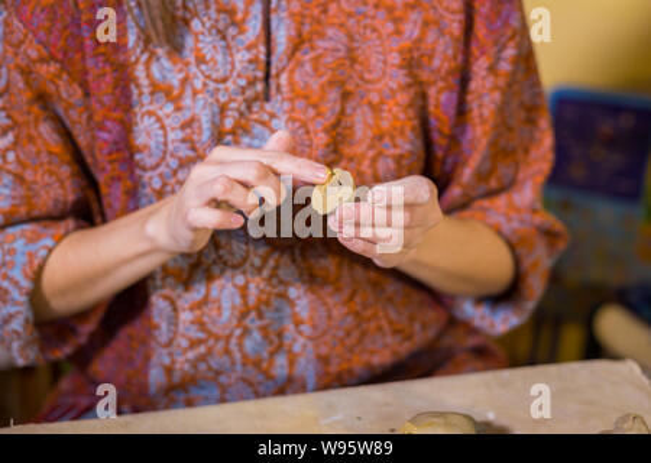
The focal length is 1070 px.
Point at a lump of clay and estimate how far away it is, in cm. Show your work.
Location: (440, 424)
Opposite edges: (402, 426), (476, 423)
Size in the image = sqrt((476 - 402)^2 + (426 - 423)^2) = 74 px
Physical size: about 7.0 cm
Depth = focal length * physical size / size in the image = 1070 * 7.0 / 74 = 101.2 cm
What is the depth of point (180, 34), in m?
1.076
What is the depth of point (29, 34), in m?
1.090
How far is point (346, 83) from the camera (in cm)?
111.5
